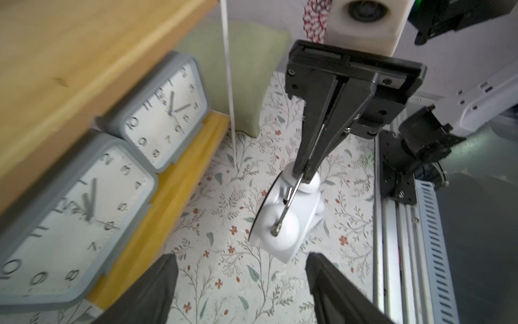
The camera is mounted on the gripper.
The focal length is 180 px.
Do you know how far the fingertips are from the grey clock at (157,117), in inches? Right now, the grey clock at (157,117) is 7.2 in from the gripper tips.
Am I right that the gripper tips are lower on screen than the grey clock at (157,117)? Yes.
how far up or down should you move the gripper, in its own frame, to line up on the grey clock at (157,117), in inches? For the arm to point straight at the grey clock at (157,117), its up/down shift in the tool frame is 1.3 in up.
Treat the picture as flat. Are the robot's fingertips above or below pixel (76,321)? The robot's fingertips appear above pixel (76,321) in the picture.
